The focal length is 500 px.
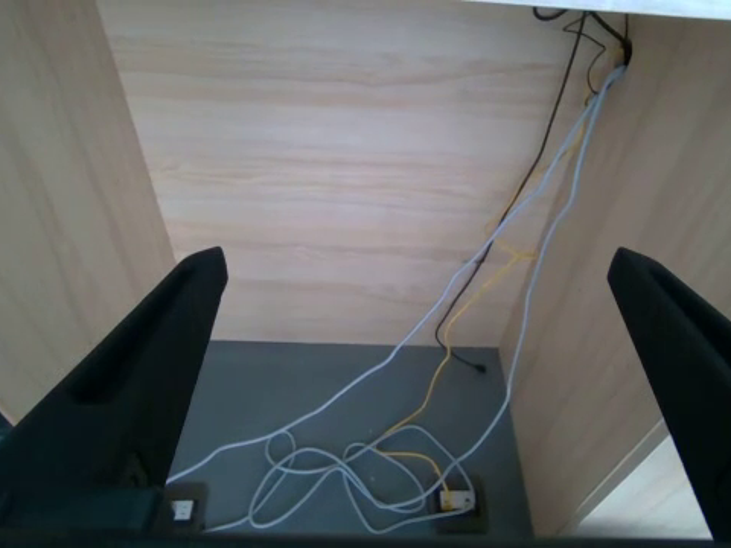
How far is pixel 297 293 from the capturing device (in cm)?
113.1

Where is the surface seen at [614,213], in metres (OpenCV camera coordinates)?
(0.360, -0.086, 0.740)

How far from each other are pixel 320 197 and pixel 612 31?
0.527 m

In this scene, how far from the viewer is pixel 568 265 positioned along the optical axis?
880mm

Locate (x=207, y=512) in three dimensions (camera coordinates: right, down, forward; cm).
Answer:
(-30.1, 45.9, 100.0)

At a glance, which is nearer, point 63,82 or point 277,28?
point 63,82

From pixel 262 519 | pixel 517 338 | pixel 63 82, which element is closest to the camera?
pixel 63 82

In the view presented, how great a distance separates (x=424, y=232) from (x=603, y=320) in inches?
14.84

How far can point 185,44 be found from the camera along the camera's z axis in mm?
775

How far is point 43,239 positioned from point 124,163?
0.777ft

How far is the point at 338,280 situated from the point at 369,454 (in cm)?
36.7

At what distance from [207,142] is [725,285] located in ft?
2.504

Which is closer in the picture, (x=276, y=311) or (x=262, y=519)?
(x=262, y=519)

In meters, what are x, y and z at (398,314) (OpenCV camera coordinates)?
(0.075, 0.095, 1.171)

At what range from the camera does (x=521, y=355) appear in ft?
3.571

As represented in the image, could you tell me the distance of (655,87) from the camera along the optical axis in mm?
657

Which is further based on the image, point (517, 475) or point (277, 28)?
point (517, 475)

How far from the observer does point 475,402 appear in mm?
1151

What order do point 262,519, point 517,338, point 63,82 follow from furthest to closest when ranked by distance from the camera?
point 517,338, point 262,519, point 63,82

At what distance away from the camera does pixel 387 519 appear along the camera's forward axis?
0.996 m

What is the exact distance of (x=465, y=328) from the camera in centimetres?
120.2

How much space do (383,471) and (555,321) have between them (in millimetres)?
458

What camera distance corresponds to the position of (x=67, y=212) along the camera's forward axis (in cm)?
68.6
